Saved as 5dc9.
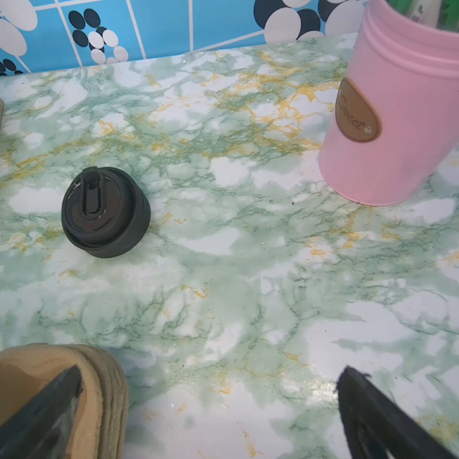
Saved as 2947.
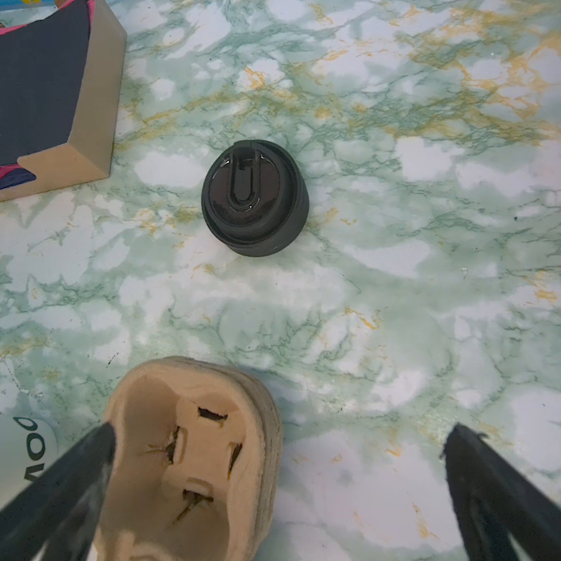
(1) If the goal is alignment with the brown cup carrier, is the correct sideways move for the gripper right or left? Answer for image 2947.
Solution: left
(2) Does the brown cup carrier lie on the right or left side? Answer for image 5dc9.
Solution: left
